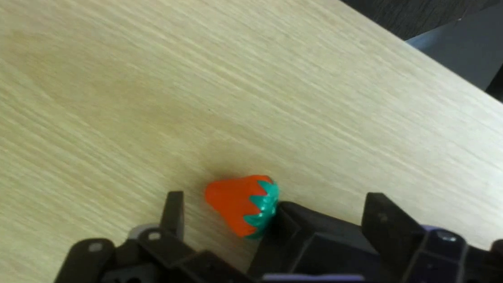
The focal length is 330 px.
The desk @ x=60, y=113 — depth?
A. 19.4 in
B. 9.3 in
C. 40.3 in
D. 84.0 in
B
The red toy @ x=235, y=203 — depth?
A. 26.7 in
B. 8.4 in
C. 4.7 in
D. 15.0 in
B
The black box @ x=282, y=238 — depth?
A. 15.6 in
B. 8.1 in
B
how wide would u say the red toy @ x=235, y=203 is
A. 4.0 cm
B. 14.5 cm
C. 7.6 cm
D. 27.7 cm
A
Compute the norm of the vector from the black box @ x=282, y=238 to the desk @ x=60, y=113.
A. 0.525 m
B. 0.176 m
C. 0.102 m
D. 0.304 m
B
